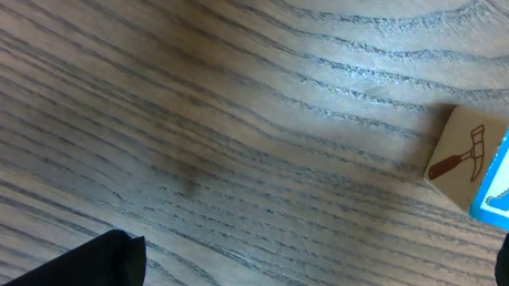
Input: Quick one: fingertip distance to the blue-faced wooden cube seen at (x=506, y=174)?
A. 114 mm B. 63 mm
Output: B
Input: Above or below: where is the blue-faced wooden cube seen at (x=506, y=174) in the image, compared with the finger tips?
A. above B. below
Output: A
